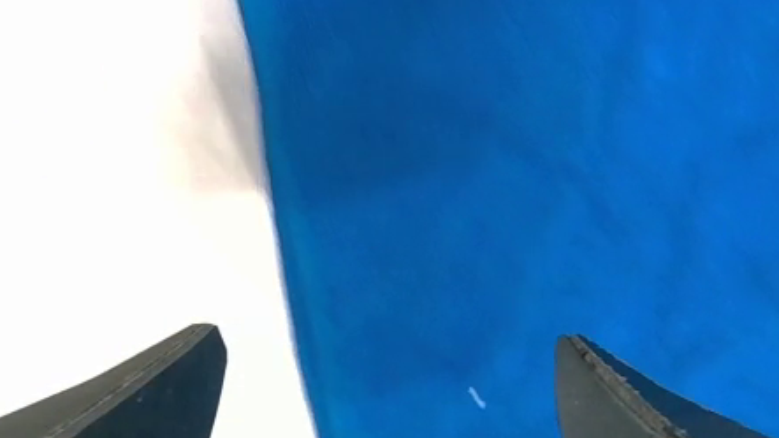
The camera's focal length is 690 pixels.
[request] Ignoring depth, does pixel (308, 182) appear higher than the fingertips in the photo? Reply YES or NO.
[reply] YES
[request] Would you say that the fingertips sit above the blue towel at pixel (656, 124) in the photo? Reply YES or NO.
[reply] NO
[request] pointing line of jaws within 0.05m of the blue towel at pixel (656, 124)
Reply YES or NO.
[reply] NO
